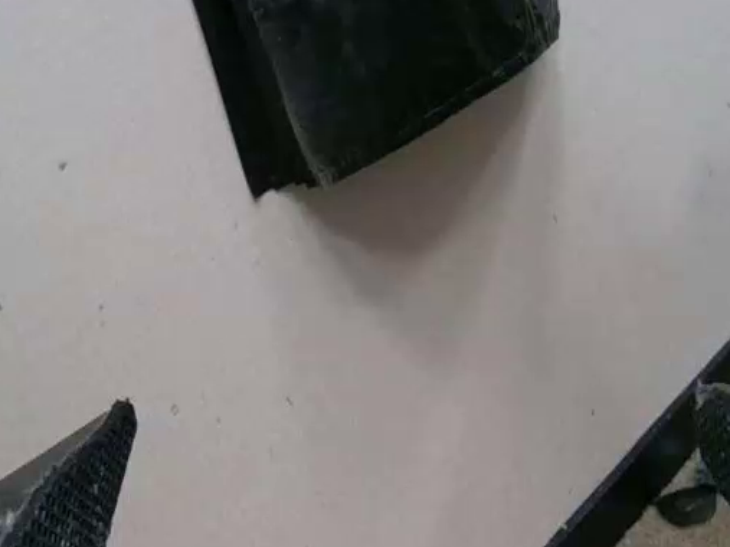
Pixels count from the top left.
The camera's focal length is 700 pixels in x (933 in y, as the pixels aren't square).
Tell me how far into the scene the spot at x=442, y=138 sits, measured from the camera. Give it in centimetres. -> 58.2cm
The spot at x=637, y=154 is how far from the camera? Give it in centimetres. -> 71.0cm
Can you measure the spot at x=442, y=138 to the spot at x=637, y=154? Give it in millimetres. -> 245mm
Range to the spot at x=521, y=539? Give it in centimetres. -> 66.0cm
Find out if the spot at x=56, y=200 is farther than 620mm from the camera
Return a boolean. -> false
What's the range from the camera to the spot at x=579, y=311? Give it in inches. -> 26.8in
